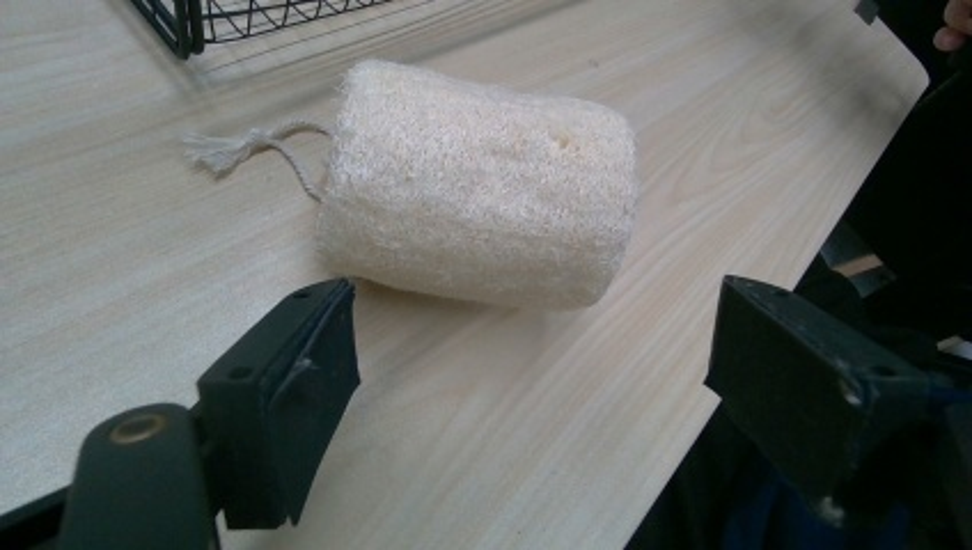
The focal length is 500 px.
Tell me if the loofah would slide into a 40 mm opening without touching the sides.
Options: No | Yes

No

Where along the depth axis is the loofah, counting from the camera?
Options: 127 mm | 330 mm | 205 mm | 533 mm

127 mm

